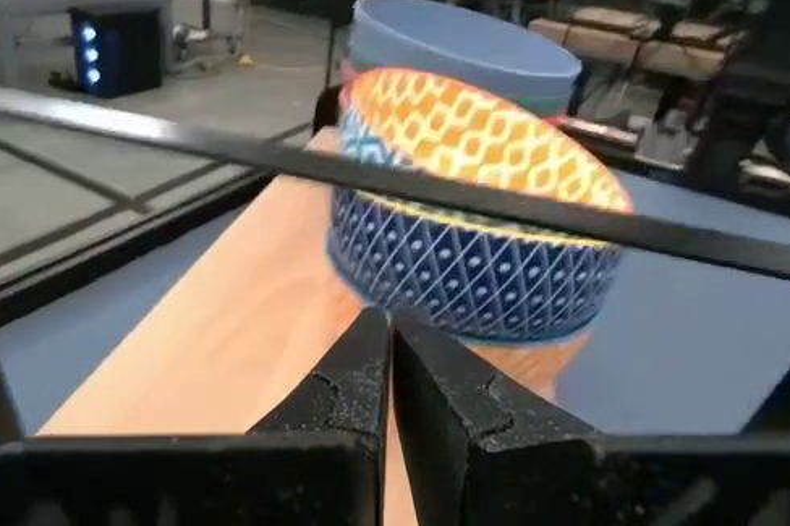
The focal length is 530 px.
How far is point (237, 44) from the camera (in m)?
3.605
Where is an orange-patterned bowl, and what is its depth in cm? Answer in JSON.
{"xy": [505, 282], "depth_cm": 16.6}
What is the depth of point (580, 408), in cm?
29.3
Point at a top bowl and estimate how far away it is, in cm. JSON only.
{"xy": [513, 55], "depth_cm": 36.6}
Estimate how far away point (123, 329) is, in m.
0.309
